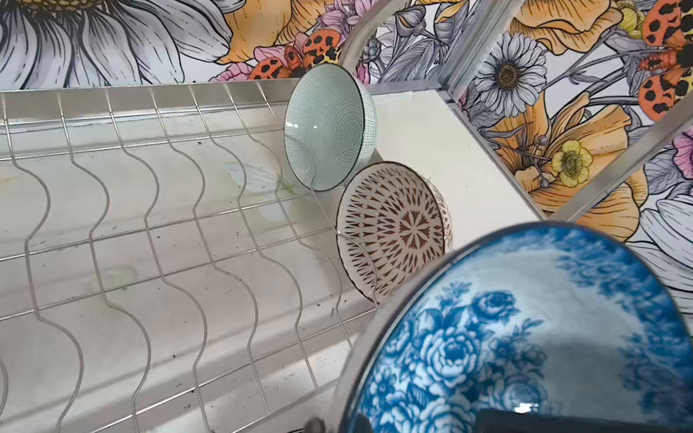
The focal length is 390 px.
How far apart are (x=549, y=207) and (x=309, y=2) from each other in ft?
1.536

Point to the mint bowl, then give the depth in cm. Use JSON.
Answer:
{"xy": [325, 127], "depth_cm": 39.8}

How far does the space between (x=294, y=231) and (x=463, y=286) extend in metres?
0.284

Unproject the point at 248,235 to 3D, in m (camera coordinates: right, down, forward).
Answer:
(-0.096, 0.017, 0.379)

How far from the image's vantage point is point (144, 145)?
0.360m

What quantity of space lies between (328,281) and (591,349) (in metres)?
0.267

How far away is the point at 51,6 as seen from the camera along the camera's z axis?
1.087 ft

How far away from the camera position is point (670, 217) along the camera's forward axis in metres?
0.515

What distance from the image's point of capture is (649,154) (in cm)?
22.0

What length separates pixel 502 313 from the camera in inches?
5.29

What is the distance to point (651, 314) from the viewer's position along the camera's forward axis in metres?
0.125

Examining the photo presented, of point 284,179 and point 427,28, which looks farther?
point 427,28

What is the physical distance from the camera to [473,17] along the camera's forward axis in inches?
25.04

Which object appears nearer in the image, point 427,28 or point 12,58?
point 12,58

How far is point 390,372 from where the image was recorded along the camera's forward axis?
0.125 meters

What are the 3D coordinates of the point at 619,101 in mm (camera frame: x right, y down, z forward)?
(365, -145, 533)

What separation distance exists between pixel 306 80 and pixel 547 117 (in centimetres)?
41.6

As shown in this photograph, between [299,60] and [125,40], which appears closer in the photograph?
[125,40]
